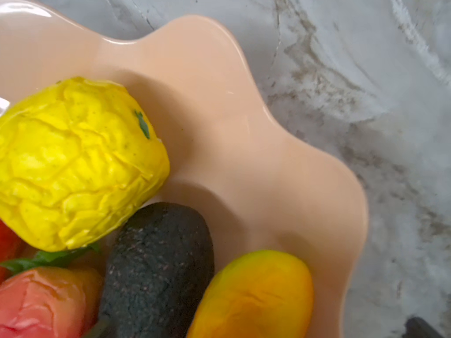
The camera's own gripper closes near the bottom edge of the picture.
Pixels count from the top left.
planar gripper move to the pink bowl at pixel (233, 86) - 1.2 cm left and 5.4 cm up.
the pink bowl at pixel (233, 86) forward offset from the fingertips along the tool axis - 8.2 cm.
